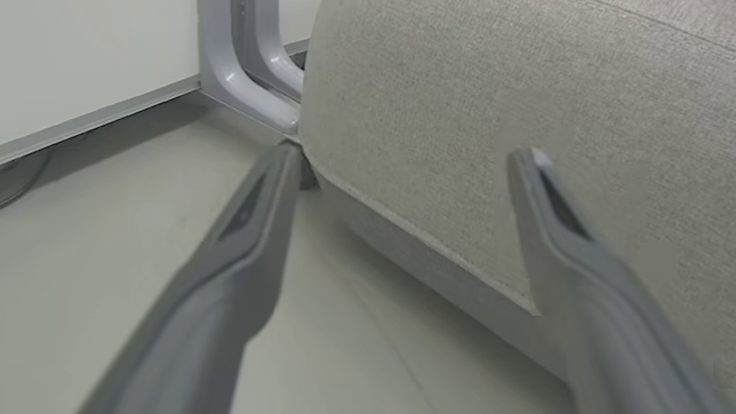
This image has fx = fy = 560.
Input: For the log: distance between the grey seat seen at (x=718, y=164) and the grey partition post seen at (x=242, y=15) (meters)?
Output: Approximately 0.593 metres.
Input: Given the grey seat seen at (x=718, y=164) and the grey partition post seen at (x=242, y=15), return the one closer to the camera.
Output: The grey seat sits closer.
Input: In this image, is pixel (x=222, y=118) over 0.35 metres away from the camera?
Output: Yes.
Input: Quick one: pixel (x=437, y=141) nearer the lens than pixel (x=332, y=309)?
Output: Yes.
